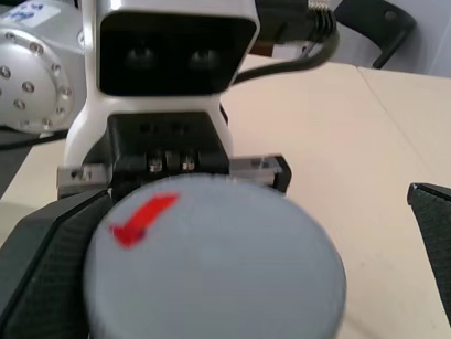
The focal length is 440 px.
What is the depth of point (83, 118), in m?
0.151
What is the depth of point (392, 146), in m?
0.495
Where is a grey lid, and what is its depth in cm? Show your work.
Pixel: (226, 298)
Opposite edges: (85, 284), (344, 284)
Size in pixels = 344 - 85 = 259 px
Physical size: about 4.5 cm
Depth = focal length * physical size / size in pixels = 440 * 4.5 / 259 = 7.6 cm
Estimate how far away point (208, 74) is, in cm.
12.9
